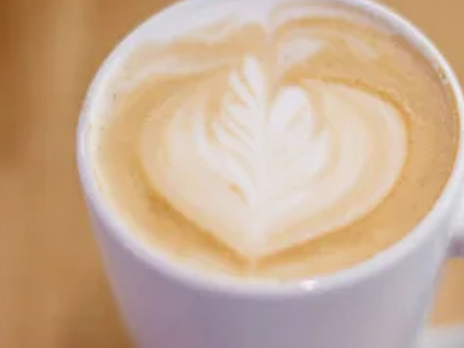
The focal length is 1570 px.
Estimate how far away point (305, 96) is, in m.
0.383
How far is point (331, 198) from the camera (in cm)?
36.4
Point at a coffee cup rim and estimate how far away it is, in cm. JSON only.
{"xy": [274, 286], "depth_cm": 33.5}
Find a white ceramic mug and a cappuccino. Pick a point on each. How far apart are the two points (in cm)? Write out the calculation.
White ceramic mug: at (347, 317), depth ≈ 34.5 cm
Cappuccino: at (272, 138), depth ≈ 37.6 cm
Gap across the image ≈ 4.5 cm
Depth gap = 37.6 - 34.5 = 3.1 cm
Distance = √(gap across the image² + depth gap²) = √(4.5² + 3.1²) = 5.5 cm
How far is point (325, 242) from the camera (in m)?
0.355
